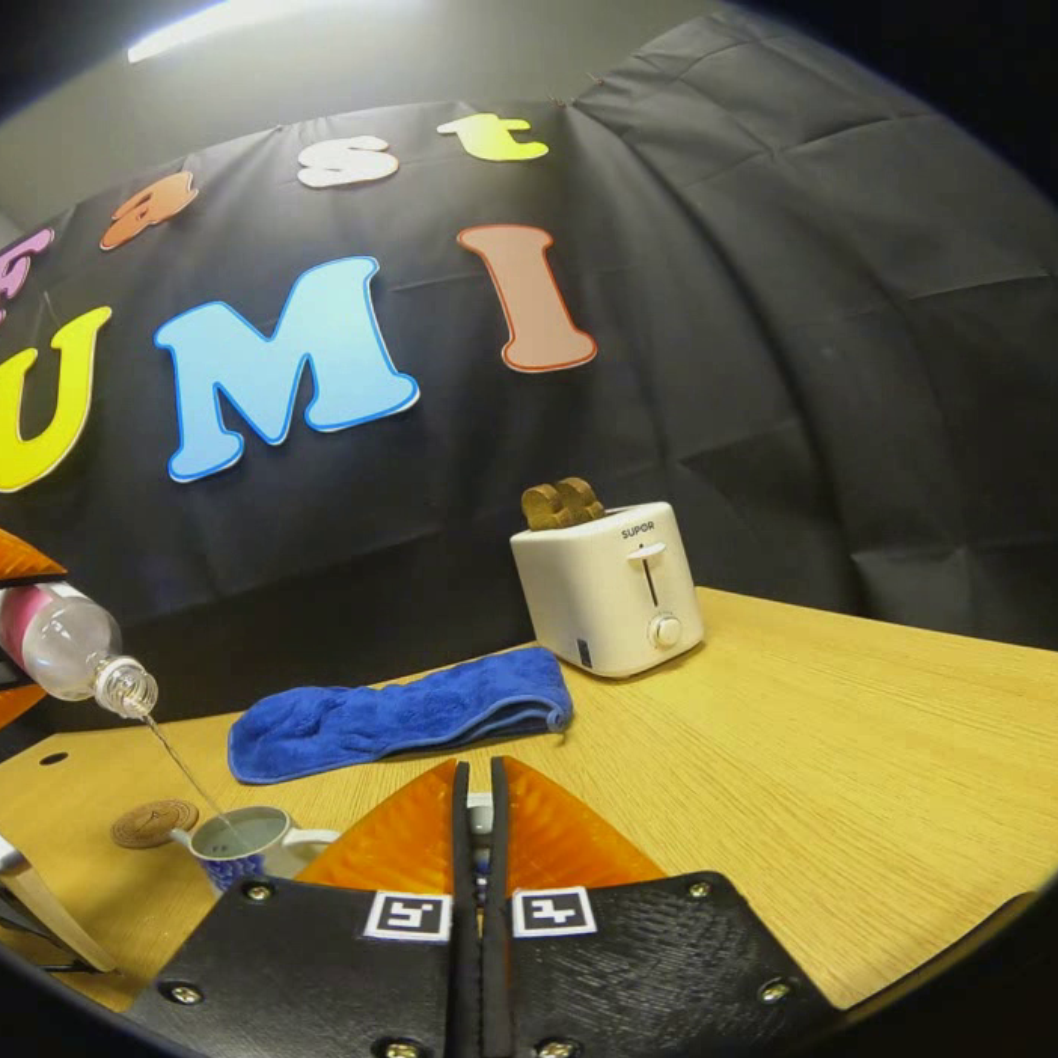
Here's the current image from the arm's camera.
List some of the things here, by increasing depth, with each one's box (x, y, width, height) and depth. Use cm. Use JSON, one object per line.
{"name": "brown round coaster", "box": [110, 799, 89, 50], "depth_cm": 28.0}
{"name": "white toaster", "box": [511, 502, 193, 175], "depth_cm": 42.1}
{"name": "blue towel", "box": [228, 647, 345, 137], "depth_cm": 43.4}
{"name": "blue letter M", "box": [154, 256, 265, 226], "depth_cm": 64.3}
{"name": "brown letter I", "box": [457, 225, 140, 147], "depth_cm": 69.6}

